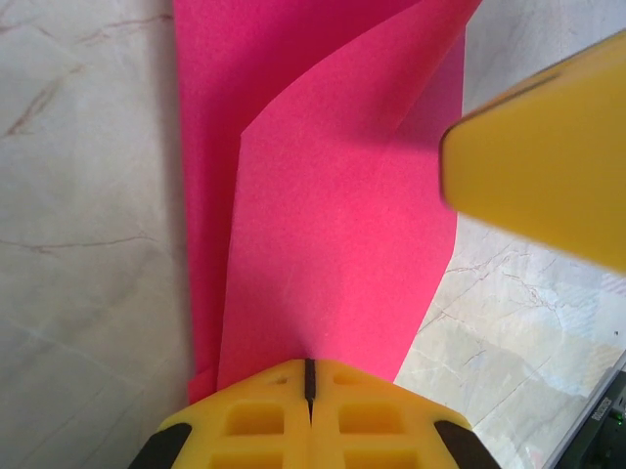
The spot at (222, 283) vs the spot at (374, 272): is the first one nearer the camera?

Yep

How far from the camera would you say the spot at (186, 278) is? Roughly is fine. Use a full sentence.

Measured from the camera, the spot at (186, 278) is 71 mm away.

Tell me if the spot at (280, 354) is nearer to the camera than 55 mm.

Nope

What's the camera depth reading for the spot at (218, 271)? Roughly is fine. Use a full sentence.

The picture puts the spot at (218, 271) at a depth of 72 mm.

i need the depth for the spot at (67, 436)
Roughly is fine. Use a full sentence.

The distance between the lens and the spot at (67, 436) is 62 mm.

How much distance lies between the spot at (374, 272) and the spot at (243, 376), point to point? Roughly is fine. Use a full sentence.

The actual distance between the spot at (374, 272) and the spot at (243, 376) is close to 43 mm.

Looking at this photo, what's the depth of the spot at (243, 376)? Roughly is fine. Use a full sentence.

Looking through the camera, the spot at (243, 376) is about 80 mm away.

